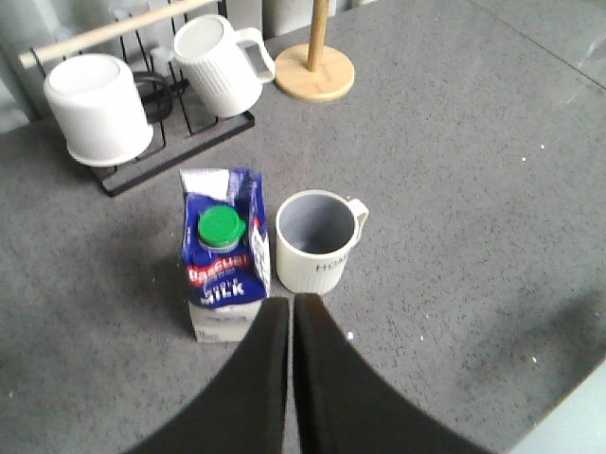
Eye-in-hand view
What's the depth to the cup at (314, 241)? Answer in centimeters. 55.5 cm.
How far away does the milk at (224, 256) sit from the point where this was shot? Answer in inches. 14.0 in.
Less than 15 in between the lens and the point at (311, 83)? No.
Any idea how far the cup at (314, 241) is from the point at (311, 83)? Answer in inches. 11.7 in.
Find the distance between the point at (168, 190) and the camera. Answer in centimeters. 60.2 cm.
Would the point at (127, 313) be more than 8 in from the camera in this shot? Yes.
